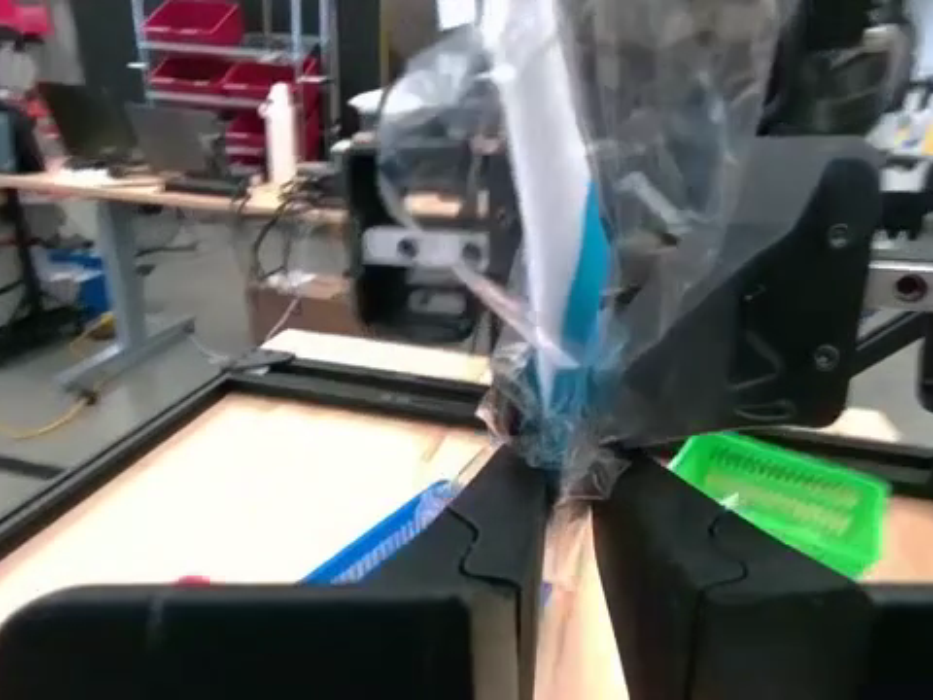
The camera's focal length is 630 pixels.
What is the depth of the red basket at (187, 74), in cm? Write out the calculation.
Actual size ≈ 52.1 cm
Opposite edges: (150, 74), (224, 74)
Size in the image = 224 - 150 = 74 px
Depth = focal length · actual size / size in the image = 630 · 52.1 / 74 = 443.6 cm
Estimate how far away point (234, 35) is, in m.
4.313
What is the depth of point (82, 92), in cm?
224.8
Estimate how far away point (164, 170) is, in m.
2.194
